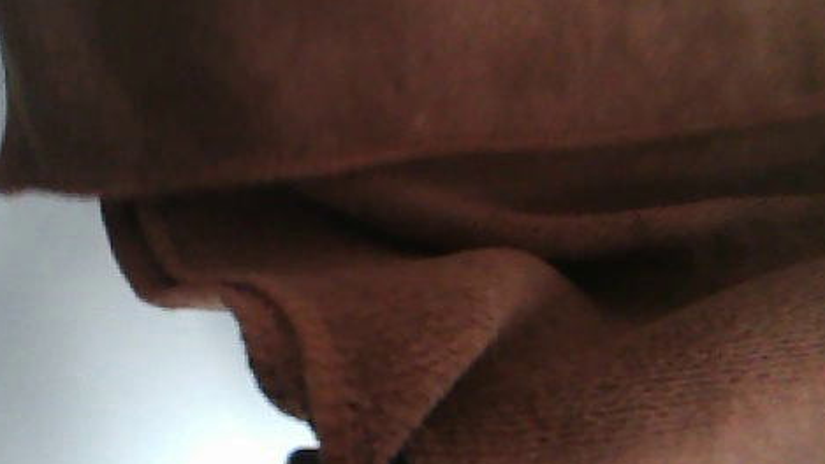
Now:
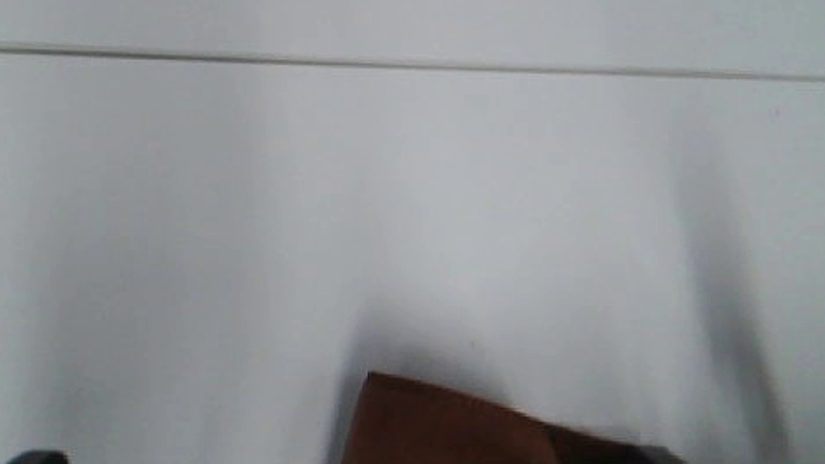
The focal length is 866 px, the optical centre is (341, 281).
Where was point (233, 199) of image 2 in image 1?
out of view
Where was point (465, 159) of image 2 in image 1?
out of view
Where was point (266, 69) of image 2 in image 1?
out of view
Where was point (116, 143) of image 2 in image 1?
out of view
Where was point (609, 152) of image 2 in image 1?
out of view
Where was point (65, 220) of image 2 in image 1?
out of view
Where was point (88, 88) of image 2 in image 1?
out of view
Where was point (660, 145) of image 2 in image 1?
out of view
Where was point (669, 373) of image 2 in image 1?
out of view
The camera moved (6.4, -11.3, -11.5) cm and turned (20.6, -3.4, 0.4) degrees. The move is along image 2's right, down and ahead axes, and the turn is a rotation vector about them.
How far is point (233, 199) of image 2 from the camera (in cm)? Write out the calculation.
Match in image 1: out of view, so can't triangulate
Depth by eye ~ 34.3 cm
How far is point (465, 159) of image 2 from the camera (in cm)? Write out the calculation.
Match in image 1: out of view, so can't triangulate
Depth by eye ~ 37.6 cm
